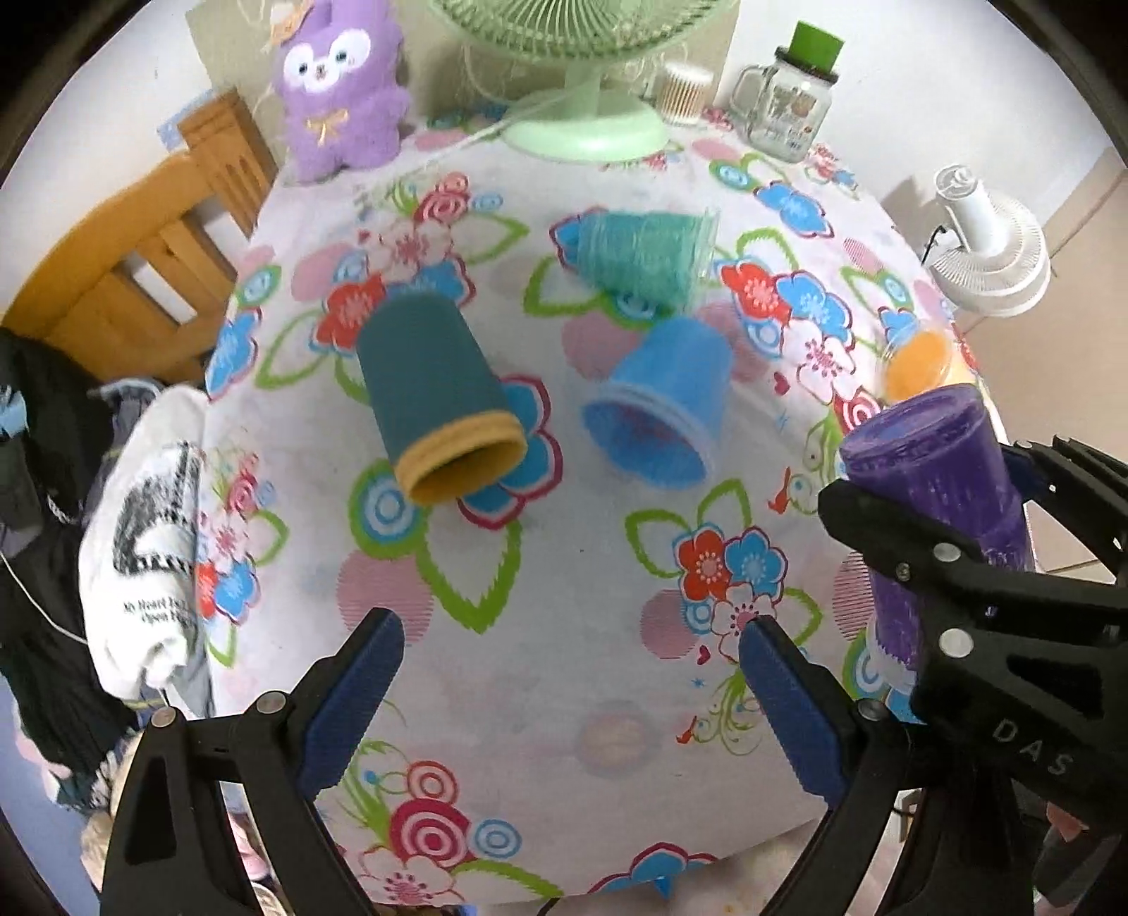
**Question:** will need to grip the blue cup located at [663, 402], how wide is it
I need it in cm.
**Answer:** 6 cm

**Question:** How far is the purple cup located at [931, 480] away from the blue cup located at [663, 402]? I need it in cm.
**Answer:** 11 cm

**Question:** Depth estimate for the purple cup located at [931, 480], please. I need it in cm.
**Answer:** 9 cm

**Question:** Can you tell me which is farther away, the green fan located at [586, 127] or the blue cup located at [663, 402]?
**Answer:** the green fan

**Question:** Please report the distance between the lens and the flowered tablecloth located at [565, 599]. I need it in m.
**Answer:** 0.22 m

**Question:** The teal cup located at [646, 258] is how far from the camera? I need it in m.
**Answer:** 0.23 m

